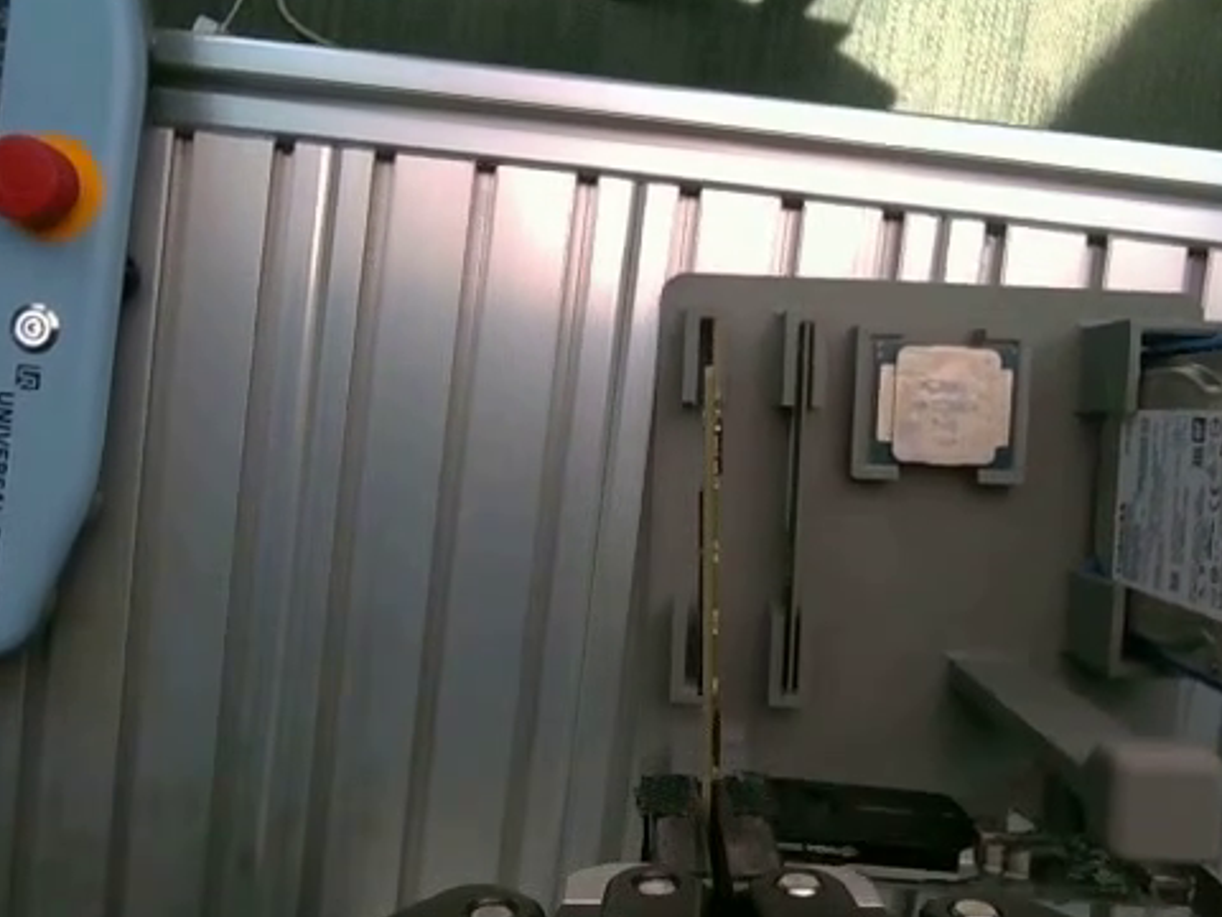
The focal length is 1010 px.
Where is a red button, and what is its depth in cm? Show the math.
Location: (26, 182)
Endpoints: (9, 220), (48, 143)
Size in pixels = √((48 - 9)² + (220 - 143)²) = 86 px
True size ≈ 2.9 cm
Distance from the camera = focal length × true size / size in pixels = 1010 × 2.9 / 86 = 34.1 cm
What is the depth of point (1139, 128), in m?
1.191
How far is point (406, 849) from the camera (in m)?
0.399
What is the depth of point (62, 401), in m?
0.356
